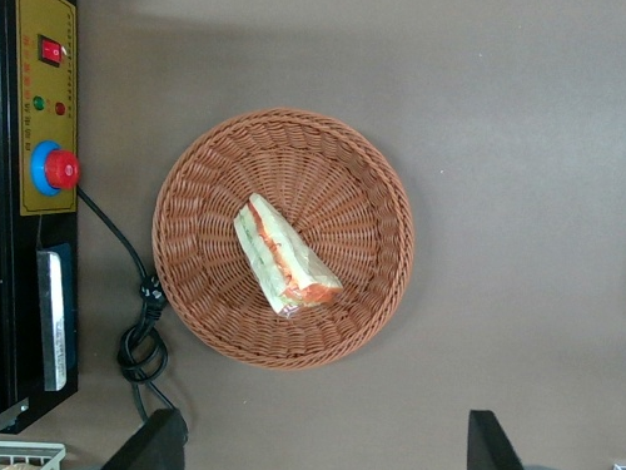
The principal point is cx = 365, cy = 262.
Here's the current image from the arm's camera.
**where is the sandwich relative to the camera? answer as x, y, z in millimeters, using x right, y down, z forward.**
(-85, -6, 498)

